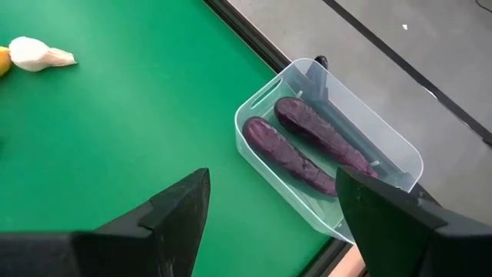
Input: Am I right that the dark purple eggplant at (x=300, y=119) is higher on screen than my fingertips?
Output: Yes.
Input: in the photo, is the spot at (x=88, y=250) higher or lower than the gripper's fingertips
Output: Lower.
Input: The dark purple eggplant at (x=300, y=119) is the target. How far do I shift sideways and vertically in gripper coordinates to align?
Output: 2.4 inches to the right; 1.4 inches down.
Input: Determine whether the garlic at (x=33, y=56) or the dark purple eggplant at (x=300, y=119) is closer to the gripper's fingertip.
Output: The dark purple eggplant.
